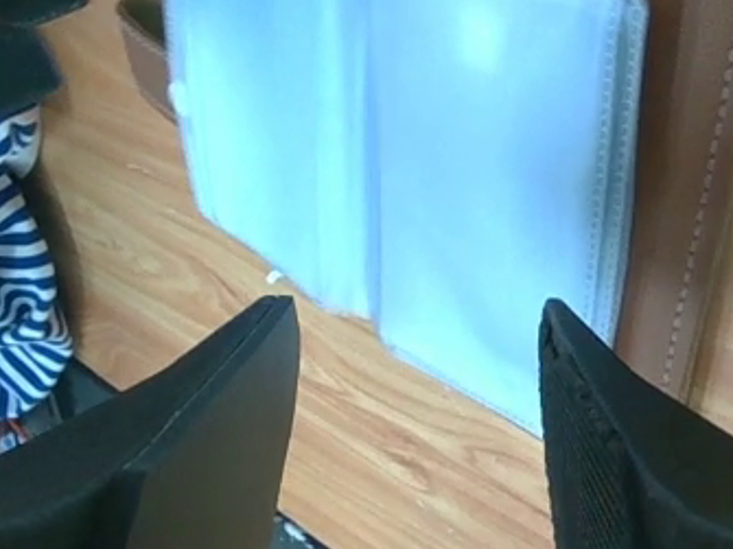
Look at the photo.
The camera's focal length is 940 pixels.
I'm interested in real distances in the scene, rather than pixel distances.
The distance of point (375,287) from point (410,482) is about 0.07 m.
When point (412,442) and point (449,173) are compared by camera distance, the farther is point (412,442).
The range from the camera to point (68,337) is 0.42 m.
The straight-line distance between point (346,138) and point (222,346) is 0.09 m.
Between point (346,138) and point (410,482), the one that lies farther from the camera is point (410,482).
Seen from the camera, point (375,287) lies at a depth of 0.21 m.
Judging by eye, point (222,346) is 0.12 m from the camera.
The vector from point (412,442) to point (68,337) has a length of 0.22 m.
